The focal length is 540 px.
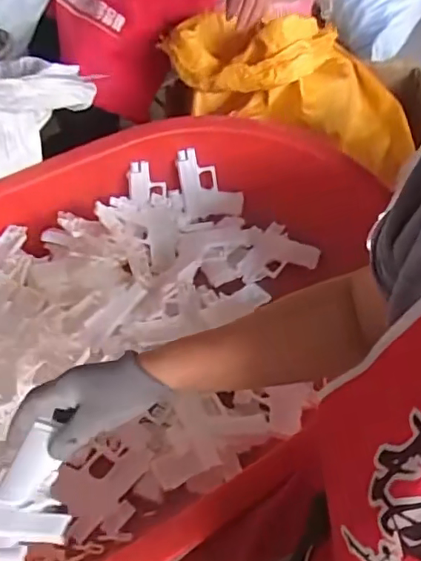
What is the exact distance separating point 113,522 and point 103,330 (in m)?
0.274

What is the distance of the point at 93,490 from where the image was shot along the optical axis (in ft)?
2.261

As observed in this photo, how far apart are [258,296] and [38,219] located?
37.5 cm

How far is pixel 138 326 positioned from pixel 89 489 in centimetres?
23.7

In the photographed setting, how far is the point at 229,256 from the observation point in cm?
92.5

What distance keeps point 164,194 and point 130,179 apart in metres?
0.067

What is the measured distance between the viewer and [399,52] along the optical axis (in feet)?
6.007

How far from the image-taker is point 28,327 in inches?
27.76

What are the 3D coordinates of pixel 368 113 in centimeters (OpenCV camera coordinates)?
(34.0, -35.7, 119.3)

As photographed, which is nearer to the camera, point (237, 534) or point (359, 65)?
point (237, 534)

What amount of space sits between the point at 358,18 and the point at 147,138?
1202mm

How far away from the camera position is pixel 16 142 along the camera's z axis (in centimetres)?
83.1

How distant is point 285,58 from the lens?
0.979 meters

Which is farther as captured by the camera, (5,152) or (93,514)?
(5,152)

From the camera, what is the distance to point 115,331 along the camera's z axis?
0.817m

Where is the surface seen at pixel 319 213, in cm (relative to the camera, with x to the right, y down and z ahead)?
(18.1, -11.0, 90.6)

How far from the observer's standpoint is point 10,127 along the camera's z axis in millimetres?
811

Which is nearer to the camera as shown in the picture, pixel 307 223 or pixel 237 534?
pixel 237 534

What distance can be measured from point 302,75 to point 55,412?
2.483ft

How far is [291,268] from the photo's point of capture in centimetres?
91.4

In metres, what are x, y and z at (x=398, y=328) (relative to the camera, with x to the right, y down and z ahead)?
(0.100, 0.026, 0.286)

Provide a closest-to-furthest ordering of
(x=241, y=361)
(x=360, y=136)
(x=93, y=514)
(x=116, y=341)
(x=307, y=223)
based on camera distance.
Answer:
(x=241, y=361) → (x=93, y=514) → (x=116, y=341) → (x=307, y=223) → (x=360, y=136)

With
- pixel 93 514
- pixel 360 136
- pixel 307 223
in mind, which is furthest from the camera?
pixel 360 136
